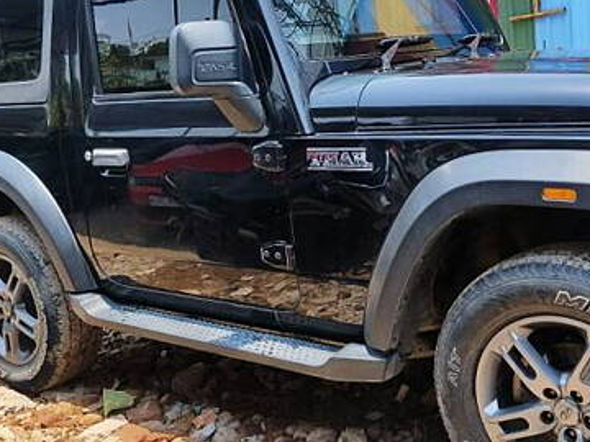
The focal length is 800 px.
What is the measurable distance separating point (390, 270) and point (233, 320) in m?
0.88

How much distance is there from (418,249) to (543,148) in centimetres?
49

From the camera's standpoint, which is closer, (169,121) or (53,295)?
(169,121)

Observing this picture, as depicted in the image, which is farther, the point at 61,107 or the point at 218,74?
the point at 61,107

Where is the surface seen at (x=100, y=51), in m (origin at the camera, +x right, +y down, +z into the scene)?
(-0.83, -0.72, 3.45)

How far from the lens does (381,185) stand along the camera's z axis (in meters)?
2.61

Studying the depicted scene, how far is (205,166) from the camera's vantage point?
3.05 m

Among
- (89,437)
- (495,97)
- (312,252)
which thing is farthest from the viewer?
(89,437)

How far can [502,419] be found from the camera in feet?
8.01

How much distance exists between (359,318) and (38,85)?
1.91 metres

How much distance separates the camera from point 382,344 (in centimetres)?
269

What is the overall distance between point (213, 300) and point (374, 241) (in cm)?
89

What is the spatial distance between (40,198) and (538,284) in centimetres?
236

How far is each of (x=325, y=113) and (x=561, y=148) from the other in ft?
2.72

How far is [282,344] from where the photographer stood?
117 inches

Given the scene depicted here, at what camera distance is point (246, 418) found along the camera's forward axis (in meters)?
3.52

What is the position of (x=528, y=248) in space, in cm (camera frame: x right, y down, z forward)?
(78, 9, 267)

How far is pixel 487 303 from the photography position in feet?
7.83

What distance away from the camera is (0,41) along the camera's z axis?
12.8 feet

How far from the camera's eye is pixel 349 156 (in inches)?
105

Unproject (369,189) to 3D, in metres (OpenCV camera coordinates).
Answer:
(0.25, -0.11, 2.64)

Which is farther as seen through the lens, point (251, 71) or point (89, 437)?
point (89, 437)

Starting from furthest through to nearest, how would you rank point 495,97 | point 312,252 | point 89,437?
point 89,437 → point 312,252 → point 495,97
